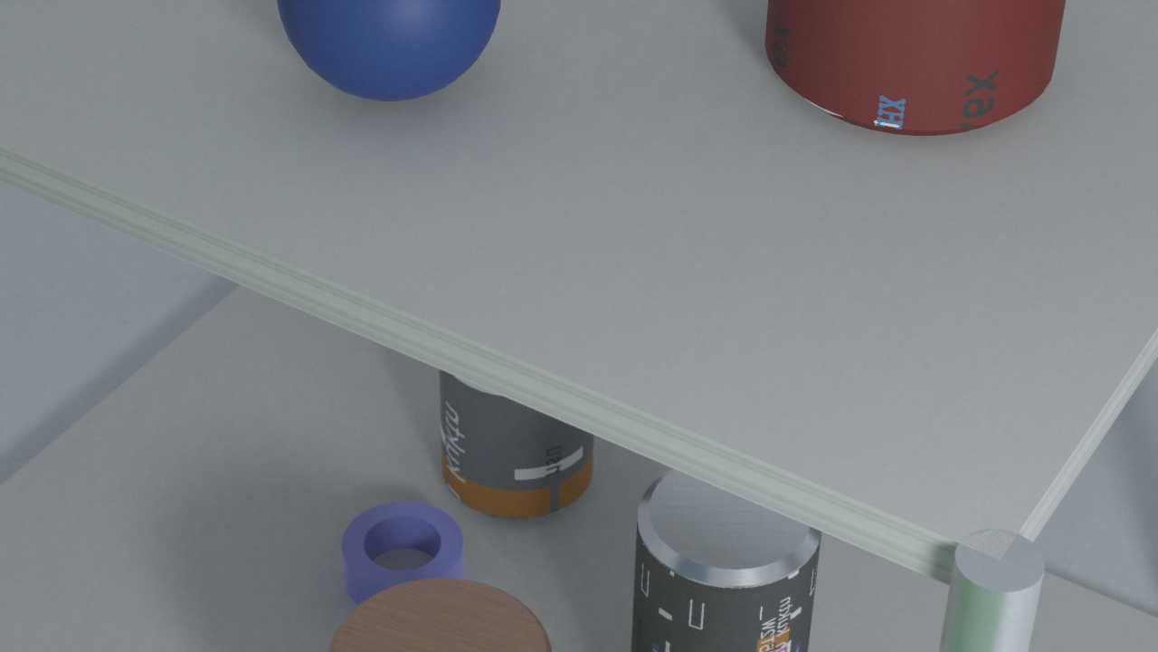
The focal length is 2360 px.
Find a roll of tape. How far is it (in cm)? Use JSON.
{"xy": [395, 534], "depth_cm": 99.1}
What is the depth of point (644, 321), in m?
0.634
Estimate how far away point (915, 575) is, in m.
0.991
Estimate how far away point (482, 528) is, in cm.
100.8
